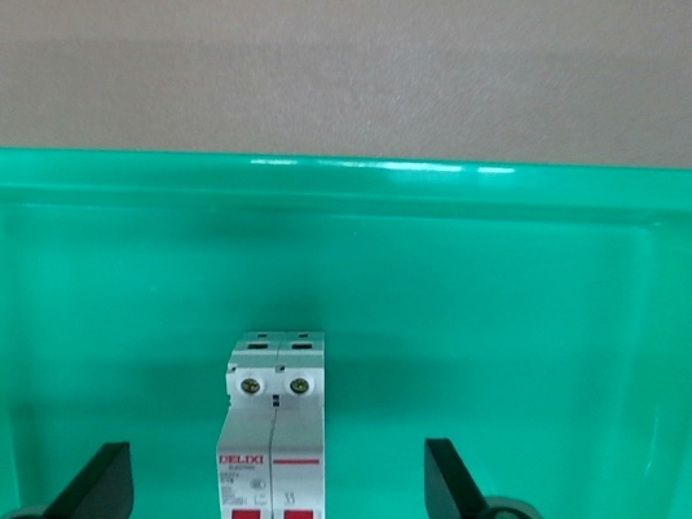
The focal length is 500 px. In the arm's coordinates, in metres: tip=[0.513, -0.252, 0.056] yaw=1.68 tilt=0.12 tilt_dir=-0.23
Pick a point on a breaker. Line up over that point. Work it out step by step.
Breaker: at (274, 460)
Where the gripper would land: (277, 449)
Error right in the image ≈ -0.001 m
Error up in the image ≈ -0.003 m
Image right, in the arm's axes = (cos(yaw), sin(yaw)) = (cos(1.68), sin(1.68)) = (-0.109, 0.994)
Image up, in the arm's axes = (-sin(yaw), cos(yaw)) = (-0.994, -0.109)
Move = error right × image right + error up × image up = -0.001 × (-0.109, 0.994) + (-0.003) × (-0.994, -0.109) = (0.003, -0.001) m
Goal = tip + move = (0.513, -0.252) + (0.003, -0.001) = (0.516, -0.253) m
Length of the move = √(0.003² + (-0.001)²) = 0.003 m
Lined up before moving (within 0.02 m)? 0.003 < 0.02, so yes
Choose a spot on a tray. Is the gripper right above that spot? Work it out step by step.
Tray: at (568, 291)
Where the gripper would land: (277, 449)
Error right in the image ≈ 0.119 m
Error up in the image ≈ 0.034 m
Image right, in the arm's axes = (cos(yaw), sin(yaw)) = (cos(1.68), sin(1.68)) = (-0.109, 0.994)
Image up, in the arm's axes = (-sin(yaw), cos(yaw)) = (-0.994, -0.109)
Move = error right × image right + error up × image up = 0.119 × (-0.109, 0.994) + 0.034 × (-0.994, -0.109) = (-0.047, 0.115) m
Goal = tip + move = (0.513, -0.252) + (-0.047, 0.115) = (0.466, -0.137) m
Length of the move = √((-0.047)² + 0.115²) = 0.124 m
Lined up (within 0.02 m)? 0.124 ≥ 0.02, so no
